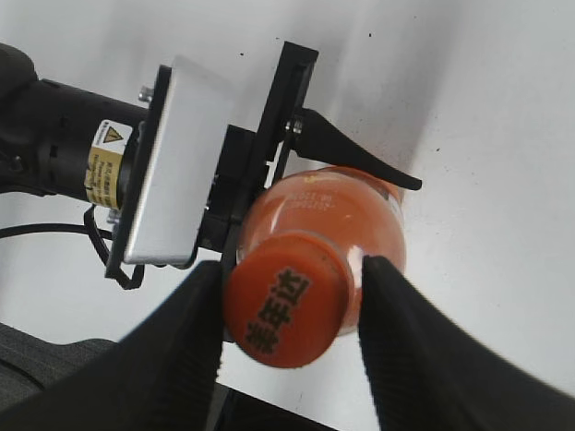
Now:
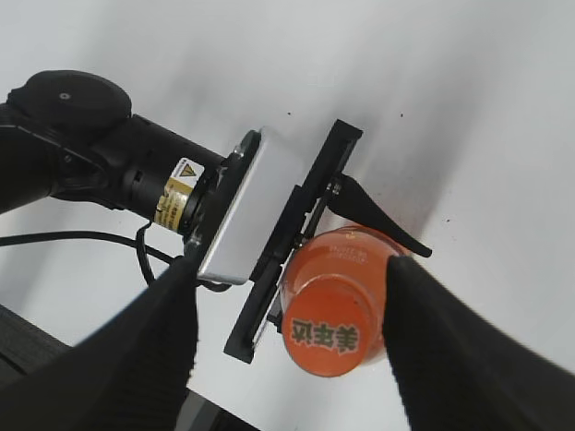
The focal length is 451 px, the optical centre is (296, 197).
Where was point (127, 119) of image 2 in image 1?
[30, 86]
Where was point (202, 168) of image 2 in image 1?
[130, 128]
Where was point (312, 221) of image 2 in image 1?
[277, 172]
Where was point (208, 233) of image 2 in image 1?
[129, 207]
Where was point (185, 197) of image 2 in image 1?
[115, 166]
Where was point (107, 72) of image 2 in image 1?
[31, 41]
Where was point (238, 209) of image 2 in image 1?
[158, 171]
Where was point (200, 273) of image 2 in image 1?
[127, 259]
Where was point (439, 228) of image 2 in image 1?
[428, 159]
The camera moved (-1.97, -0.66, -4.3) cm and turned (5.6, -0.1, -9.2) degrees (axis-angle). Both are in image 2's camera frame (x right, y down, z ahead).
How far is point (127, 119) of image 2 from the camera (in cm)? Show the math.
Match in image 1: (30, 86)
Lens distortion: small
Without the rotation = (30, 86) rotated by (-5.6, 0.1, 9.2) degrees = (54, 92)
Parallax in x = 54 - 127 = -73 px
Pixels from centre = 54 - 296 = -242 px
Depth = (focal length × move right - pixels from centre × move ahead) / parallax = (451 × (-1.97) - (-242) × (-4.3)) / (-73) = (-888.47 - 1040.6) / (-73) = -1929.07 / (-73) = 26.4 cm
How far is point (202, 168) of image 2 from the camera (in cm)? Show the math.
Match in image 1: (130, 128)
Lens distortion: small
Without the rotation = (130, 128) rotated by (-5.6, 0.1, 9.2) degrees = (142, 147)
Parallax in x = 142 - 202 = -60 px
Pixels from centre = 142 - 296 = -154 px
Depth = (focal length × move right - pixels from centre × move ahead) / parallax = (451 × (-1.97) - (-154) × (-4.3)) / (-60) = (-888.47 - 662.2) / (-60) = -1550.67 / (-60) = 25.8 cm
